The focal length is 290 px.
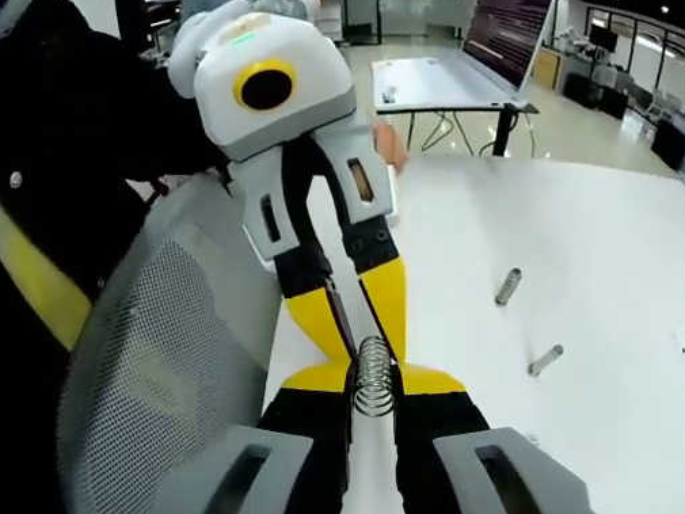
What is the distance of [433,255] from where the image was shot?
14.29 inches

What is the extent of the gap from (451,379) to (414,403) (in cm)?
1.9

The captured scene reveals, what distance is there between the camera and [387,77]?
1.639ft

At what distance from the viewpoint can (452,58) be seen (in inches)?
22.11

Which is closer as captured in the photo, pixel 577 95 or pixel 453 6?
pixel 577 95

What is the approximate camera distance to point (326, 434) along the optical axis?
66 millimetres

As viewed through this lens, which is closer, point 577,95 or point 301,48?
point 301,48

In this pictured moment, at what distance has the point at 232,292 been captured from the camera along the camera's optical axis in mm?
304

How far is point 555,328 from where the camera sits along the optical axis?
10.37 inches

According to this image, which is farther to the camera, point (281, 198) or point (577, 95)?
point (577, 95)

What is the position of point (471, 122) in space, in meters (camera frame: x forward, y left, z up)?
(2.290, -1.194, 1.258)

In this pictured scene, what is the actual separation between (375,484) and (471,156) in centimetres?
57.2

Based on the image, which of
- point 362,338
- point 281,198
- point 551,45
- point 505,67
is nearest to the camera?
point 281,198

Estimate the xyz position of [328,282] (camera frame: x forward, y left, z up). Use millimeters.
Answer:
(138, 7, -12)

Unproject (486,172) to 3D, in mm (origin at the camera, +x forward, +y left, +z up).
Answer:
(476, -269, 157)

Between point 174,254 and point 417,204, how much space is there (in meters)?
0.347

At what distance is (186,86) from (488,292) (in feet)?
1.156

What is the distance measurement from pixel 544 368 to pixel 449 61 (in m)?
0.676

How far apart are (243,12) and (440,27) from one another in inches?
226.04

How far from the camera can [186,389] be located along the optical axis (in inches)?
8.64

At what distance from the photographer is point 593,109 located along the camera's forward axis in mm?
2716

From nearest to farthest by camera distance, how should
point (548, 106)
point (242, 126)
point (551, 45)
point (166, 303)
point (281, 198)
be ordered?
point (242, 126) → point (281, 198) → point (166, 303) → point (548, 106) → point (551, 45)

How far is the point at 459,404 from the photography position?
0.073 metres
